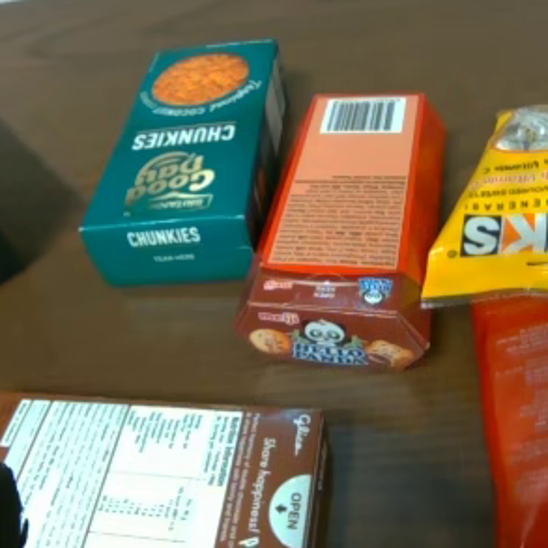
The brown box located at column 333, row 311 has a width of 0.07m.
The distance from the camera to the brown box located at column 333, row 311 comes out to 0.23m.
